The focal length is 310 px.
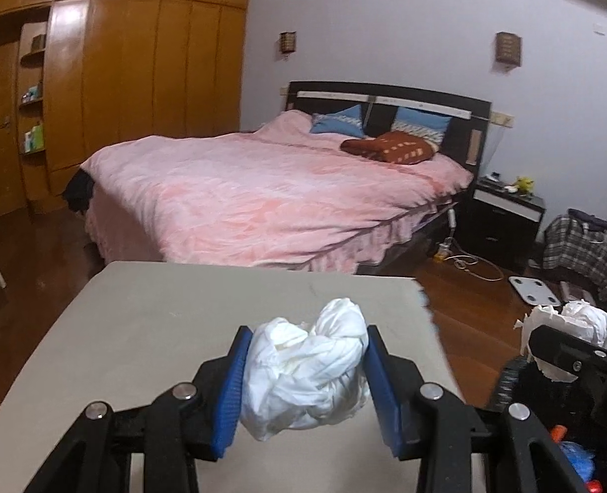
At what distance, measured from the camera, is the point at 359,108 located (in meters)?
2.38

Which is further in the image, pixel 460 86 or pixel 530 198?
pixel 460 86

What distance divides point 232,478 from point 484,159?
233.9 centimetres

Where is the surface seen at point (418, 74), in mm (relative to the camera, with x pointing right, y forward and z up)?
(901, 2016, 1375)

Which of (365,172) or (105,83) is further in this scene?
(105,83)

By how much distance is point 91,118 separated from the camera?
2.21m

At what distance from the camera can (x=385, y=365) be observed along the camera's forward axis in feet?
0.29

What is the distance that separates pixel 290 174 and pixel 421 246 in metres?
0.80

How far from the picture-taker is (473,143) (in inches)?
73.37

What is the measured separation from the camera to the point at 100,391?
266 millimetres

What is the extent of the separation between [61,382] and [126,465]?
34.5 cm

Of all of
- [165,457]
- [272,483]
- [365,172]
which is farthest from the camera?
[365,172]

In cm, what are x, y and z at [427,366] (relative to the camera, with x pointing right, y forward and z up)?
(15.7, 34.3, -15.1)

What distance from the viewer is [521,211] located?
58.86 inches

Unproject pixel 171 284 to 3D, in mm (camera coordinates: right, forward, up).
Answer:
(-219, 471, -61)

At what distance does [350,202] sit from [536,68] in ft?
6.20

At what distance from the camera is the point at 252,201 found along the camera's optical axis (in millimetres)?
785

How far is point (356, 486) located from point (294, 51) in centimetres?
338.6

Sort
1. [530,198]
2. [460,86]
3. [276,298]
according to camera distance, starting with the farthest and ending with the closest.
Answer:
1. [460,86]
2. [530,198]
3. [276,298]

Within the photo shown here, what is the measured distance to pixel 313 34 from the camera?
8.232 feet

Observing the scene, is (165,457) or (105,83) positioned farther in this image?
(105,83)

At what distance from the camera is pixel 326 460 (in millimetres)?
232

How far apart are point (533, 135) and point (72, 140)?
3813 millimetres
